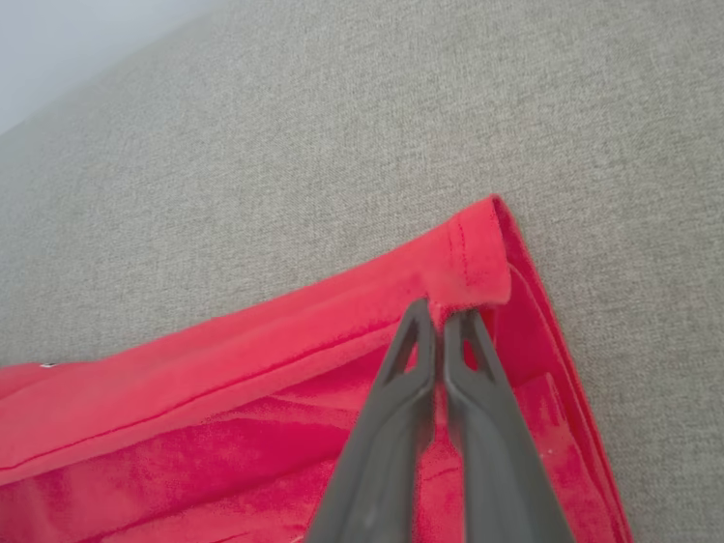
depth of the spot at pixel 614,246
about 12.0 cm

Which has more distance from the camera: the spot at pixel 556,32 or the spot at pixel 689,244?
the spot at pixel 556,32

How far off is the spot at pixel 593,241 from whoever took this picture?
about 12.3 cm

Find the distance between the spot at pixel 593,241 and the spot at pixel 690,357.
about 3.9 cm

